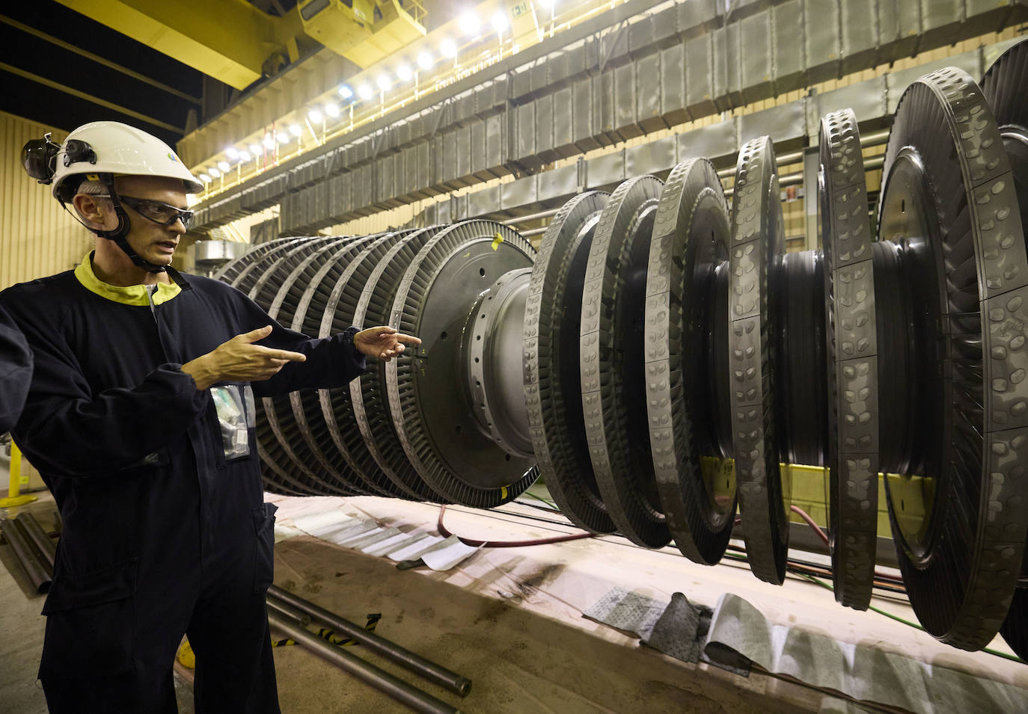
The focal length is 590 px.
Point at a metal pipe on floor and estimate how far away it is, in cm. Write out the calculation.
Pixel: (378, 644)
Edges: (269, 589), (469, 691)
Size in the image = sqrt((469 - 269)^2 + (691 - 589)^2) = 225 px
Real size ≈ 56.3 cm
Depth = focal length * real size / size in the image = 590 * 56.3 / 225 = 147.6 cm
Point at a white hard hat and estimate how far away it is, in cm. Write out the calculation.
Pixel: (117, 155)
Edges: (57, 151), (203, 184)
Size in the image = sqrt((203 - 57)^2 + (184 - 151)^2) = 150 px
Real size ≈ 28.2 cm
Depth = focal length * real size / size in the image = 590 * 28.2 / 150 = 110.9 cm
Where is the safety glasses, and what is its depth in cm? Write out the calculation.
Pixel: (156, 211)
Edges: (96, 197), (191, 221)
Size in the image = sqrt((191 - 96)^2 + (221 - 197)^2) = 98 px
Real size ≈ 18.9 cm
Depth = focal length * real size / size in the image = 590 * 18.9 / 98 = 113.8 cm
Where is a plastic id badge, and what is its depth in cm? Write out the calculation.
Pixel: (234, 417)
Edges: (231, 384), (238, 457)
Size in the image = sqrt((238 - 231)^2 + (457 - 384)^2) = 73 px
Real size ≈ 15.3 cm
Depth = focal length * real size / size in the image = 590 * 15.3 / 73 = 123.7 cm
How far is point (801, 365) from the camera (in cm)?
112.3
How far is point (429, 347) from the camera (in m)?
1.598
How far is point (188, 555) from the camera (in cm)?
107.9
